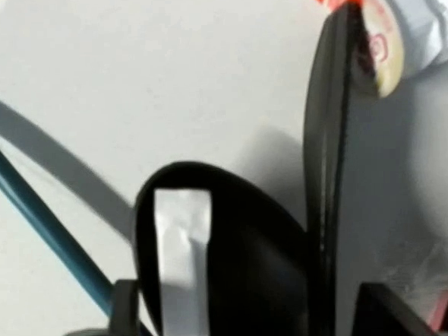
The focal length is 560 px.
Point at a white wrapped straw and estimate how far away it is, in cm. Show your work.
Position in the image: (184, 281)
Edges: (160, 296), (207, 296)
Size in pixels = 207 − 160 = 47 px
Real size ≈ 1.3 cm
Depth = focal length × real size / size in pixels = 560 × 1.3 / 47 = 15.5 cm
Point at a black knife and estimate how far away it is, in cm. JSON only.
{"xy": [323, 205], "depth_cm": 17.0}
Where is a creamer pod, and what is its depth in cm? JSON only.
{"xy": [402, 33], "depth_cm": 15.9}
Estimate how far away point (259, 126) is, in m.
0.193
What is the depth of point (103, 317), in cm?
21.2
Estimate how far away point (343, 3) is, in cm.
17.0
